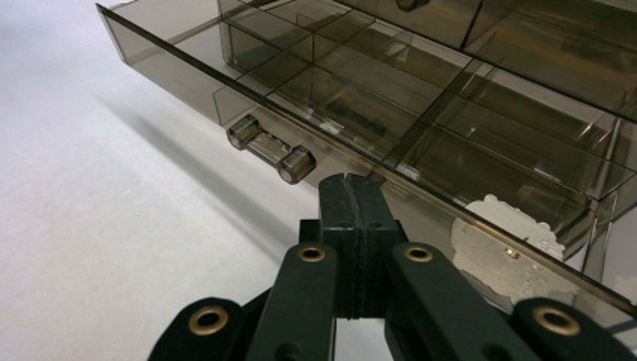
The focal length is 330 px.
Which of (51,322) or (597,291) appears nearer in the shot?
(597,291)

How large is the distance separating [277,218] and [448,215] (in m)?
0.089

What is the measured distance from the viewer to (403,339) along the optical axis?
0.215 feet

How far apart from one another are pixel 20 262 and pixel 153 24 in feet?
0.414

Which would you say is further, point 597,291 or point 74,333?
point 74,333

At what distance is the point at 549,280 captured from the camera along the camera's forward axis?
2.73 inches

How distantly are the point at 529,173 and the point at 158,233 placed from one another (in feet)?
0.598

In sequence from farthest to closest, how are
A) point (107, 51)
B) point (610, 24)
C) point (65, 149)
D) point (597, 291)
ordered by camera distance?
point (107, 51)
point (65, 149)
point (610, 24)
point (597, 291)

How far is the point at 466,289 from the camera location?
58 millimetres

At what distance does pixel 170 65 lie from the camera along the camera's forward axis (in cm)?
13.8

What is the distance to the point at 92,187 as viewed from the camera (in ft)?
0.512

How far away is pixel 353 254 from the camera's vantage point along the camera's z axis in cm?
7.6

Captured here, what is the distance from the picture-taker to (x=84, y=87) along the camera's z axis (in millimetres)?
207

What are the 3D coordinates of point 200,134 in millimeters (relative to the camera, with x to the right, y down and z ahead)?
(-67, -26, 186)

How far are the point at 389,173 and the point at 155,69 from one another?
131 millimetres

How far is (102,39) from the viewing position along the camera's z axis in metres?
0.248

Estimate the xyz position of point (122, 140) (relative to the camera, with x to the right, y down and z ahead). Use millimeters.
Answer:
(-107, -22, 178)

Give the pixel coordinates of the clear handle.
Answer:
(271,151)
